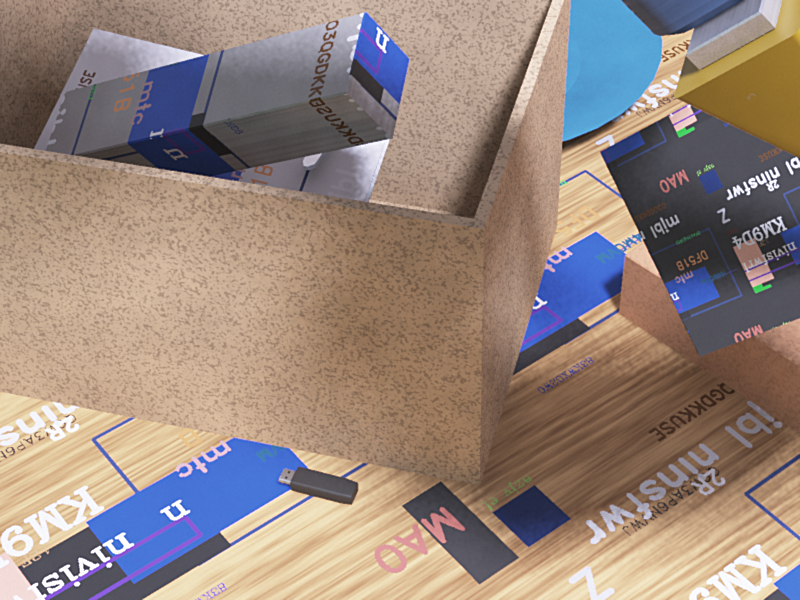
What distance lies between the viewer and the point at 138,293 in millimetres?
733

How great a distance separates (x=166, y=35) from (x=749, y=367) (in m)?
0.373

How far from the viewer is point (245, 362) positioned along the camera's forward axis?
2.451ft

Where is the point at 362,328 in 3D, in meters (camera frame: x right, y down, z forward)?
(-0.017, 0.013, 0.708)

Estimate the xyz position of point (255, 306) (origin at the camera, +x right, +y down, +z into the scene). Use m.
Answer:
(-0.067, 0.003, 0.717)

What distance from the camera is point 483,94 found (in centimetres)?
84.3

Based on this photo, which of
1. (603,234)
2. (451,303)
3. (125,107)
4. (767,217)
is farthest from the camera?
(603,234)

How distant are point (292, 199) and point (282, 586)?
188mm

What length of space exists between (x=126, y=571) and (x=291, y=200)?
0.203 metres

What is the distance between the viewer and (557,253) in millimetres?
885

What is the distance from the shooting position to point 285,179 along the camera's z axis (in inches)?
31.43

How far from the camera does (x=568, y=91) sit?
38.93 inches

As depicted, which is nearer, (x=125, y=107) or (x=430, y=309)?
(x=430, y=309)

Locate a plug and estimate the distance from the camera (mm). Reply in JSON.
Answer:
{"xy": [320, 485], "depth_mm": 757}

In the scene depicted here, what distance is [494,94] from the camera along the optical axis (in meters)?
0.841

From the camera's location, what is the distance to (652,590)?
2.350 feet

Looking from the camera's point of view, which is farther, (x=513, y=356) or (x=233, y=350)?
(x=513, y=356)
